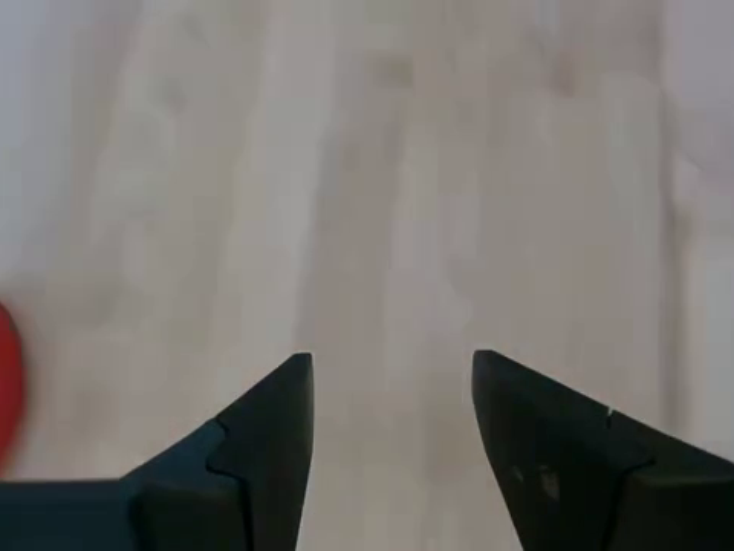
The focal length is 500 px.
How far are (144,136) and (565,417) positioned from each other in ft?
1.004

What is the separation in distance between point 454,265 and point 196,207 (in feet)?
0.504

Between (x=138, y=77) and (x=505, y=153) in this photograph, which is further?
(x=138, y=77)

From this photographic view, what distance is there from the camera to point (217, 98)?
0.306m

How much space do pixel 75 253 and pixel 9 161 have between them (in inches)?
3.37

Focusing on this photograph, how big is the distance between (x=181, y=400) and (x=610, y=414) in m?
0.237

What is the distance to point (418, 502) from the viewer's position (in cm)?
24.0

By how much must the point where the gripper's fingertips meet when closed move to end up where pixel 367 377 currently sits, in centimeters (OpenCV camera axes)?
(-0.5, 3.2, 14.7)

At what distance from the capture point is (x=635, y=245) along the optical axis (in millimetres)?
260

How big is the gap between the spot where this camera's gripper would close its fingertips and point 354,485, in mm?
159

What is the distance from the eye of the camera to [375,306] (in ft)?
0.871

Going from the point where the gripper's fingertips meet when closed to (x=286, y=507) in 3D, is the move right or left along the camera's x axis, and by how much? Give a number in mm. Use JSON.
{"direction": "left", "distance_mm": 18}

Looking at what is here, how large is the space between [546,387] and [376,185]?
0.210 meters

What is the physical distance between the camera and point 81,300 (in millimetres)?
282

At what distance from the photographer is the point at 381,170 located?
0.931ft

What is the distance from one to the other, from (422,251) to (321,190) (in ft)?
0.223

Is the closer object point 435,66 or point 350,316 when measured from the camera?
point 350,316

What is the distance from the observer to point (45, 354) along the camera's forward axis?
0.276 meters

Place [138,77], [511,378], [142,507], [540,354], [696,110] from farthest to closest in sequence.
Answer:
[138,77] > [696,110] > [540,354] > [511,378] > [142,507]

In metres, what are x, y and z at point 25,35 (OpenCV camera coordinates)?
(-0.239, -0.168, 0.333)

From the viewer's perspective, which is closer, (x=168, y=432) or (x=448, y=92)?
(x=168, y=432)

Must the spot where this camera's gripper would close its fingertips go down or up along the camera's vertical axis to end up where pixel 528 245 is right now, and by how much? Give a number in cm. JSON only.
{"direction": "up", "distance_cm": 3.6}

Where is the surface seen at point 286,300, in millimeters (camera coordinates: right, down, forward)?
(-44, 14, 271)

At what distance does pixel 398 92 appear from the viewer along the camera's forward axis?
11.61 inches

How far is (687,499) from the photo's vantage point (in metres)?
0.049

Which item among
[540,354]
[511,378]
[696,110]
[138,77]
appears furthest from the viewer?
[138,77]

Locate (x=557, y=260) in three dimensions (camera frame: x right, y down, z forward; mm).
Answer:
(99, -8, 262)
